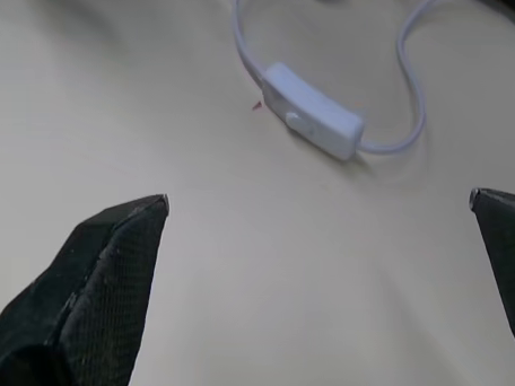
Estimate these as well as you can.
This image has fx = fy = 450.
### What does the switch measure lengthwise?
6.1 cm.

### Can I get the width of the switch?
2.4 cm.

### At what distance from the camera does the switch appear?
22.8 cm.

